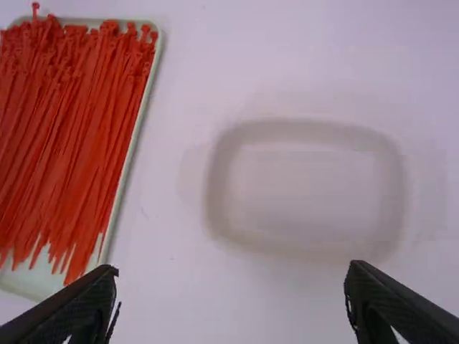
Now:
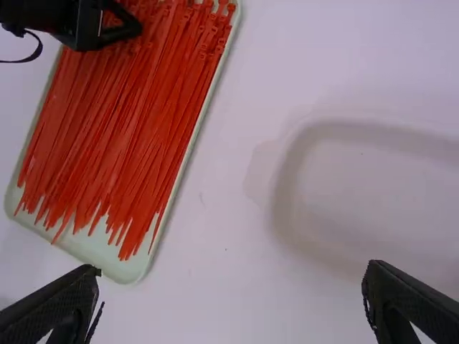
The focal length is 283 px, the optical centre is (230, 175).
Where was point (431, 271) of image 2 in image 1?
[352, 241]
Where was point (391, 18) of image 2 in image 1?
[289, 34]
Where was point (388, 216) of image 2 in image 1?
[311, 200]
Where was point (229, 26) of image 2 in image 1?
[153, 51]
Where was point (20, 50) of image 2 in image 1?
out of view
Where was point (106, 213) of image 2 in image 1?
[47, 243]
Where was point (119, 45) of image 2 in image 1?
[49, 76]
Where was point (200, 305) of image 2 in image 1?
[153, 318]
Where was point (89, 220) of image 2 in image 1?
[29, 253]
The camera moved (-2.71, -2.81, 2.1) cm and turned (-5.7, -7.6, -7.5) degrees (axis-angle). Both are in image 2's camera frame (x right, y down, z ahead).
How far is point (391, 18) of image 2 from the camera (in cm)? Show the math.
Match in image 1: (289, 34)
Lens distortion: small
Corrected for the turn = (289, 34) rotated by (5.7, 7.6, 7.5) degrees = (356, 2)
Shift in x = 356 - 391 = -35 px
Pixels from centre = 356 - 230 = 126 px
Depth = (focal length * move right - pixels from centre * move ahead) / shift = (283 * (-2.71) - 126 * 2.1) / (-35) = (-766.93 - 264.6) / (-35) = -1031.53 / (-35) = 29.5 cm
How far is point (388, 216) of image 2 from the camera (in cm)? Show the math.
Match in image 1: (311, 200)
Lens distortion: small
Corrected for the turn = (311, 200) rotated by (5.7, 7.6, 7.5) degrees = (350, 186)
Shift in x = 350 - 388 = -38 px
Pixels from centre = 350 - 230 = 120 px
Depth = (focal length * move right - pixels from centre * move ahead) / shift = (283 * (-2.71) - 120 * 2.1) / (-38) = (-766.93 - 252) / (-38) = -1018.93 / (-38) = 26.8 cm
